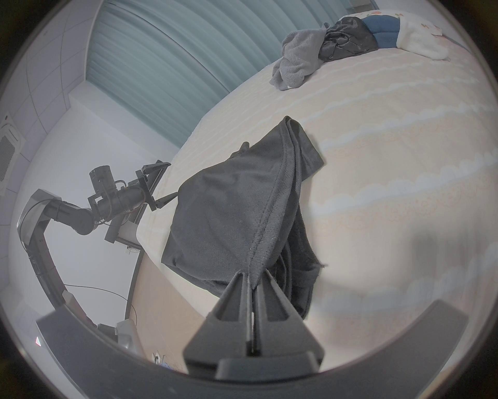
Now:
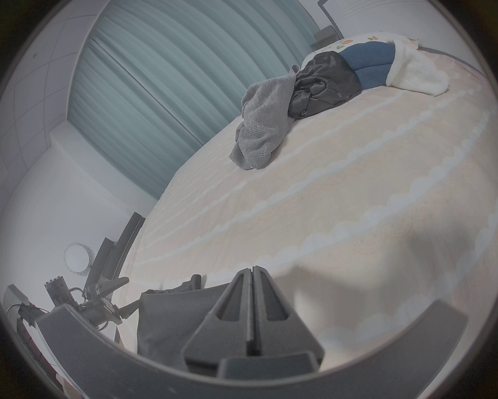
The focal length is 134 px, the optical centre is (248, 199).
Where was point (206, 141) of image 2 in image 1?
[233, 89]
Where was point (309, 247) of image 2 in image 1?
[328, 108]
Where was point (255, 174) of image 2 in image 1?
[290, 91]
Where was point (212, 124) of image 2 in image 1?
[241, 72]
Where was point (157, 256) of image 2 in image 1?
[197, 164]
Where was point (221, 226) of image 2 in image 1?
[265, 119]
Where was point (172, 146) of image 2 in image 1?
[199, 93]
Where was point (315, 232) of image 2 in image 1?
[331, 102]
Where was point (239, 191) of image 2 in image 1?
[278, 100]
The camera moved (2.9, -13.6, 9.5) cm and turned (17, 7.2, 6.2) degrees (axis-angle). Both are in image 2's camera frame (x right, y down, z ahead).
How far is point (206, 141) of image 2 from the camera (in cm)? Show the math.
Match in image 1: (233, 89)
Lens distortion: too large to triangulate
Depth ≈ 148.0 cm
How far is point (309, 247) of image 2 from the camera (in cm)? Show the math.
Match in image 1: (328, 108)
Lens distortion: too large to triangulate
Depth ≈ 11.1 cm
